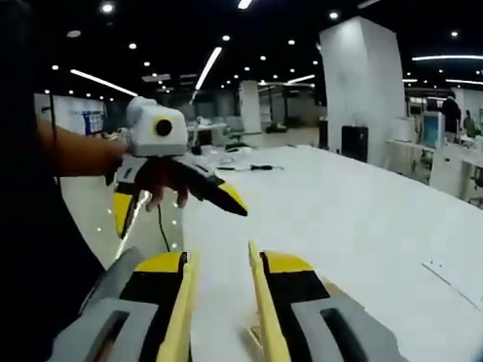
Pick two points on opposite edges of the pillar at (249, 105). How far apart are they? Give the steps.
Physical size ≈ 165.3 cm
Edges: (248, 80), (251, 132)
Size in pixels = √((251 − 248)² + (132 − 80)²) = 52 px
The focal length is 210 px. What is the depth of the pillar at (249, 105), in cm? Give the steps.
Distance from the camera = focal length × physical size ÷ size in pixels = 210 × 165.3 ÷ 52 = 667.6 cm
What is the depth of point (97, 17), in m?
2.068
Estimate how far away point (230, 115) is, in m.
6.204
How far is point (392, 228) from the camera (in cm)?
48.2
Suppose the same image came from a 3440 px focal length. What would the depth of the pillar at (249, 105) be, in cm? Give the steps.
Distance from the camera = focal length × physical size ÷ size in pixels = 3440 × 165.3 ÷ 52 = 10935.2 cm
